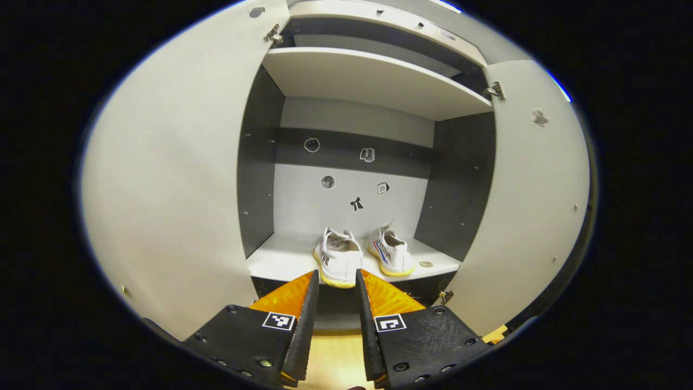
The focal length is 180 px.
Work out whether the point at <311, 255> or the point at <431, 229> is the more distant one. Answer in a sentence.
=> That would be the point at <431, 229>.
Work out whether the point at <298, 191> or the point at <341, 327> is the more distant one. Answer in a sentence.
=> That would be the point at <298, 191>.
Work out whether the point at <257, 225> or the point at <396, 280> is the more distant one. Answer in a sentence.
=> That would be the point at <257, 225>.
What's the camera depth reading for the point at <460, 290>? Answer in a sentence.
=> It's 28.1 cm away.
